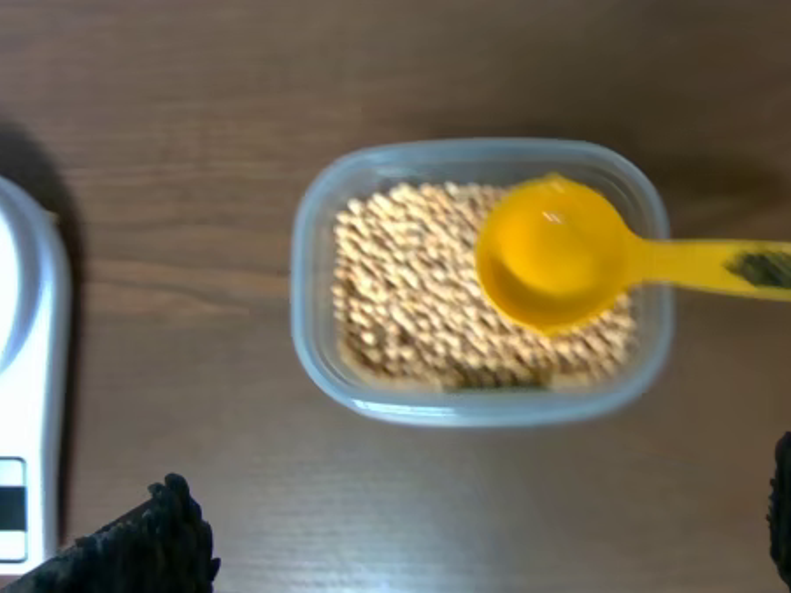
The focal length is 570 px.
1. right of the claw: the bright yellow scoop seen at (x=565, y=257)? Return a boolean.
True
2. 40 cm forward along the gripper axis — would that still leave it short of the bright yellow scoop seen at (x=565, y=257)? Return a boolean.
False
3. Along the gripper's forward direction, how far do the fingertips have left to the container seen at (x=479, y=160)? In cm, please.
18.1 cm along the approach axis.
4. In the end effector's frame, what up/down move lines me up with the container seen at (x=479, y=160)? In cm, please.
Go 2.9 cm up.
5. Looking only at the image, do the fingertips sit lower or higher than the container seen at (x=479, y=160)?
The fingertips are lower in the image.
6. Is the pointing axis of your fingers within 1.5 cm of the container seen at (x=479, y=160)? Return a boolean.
False
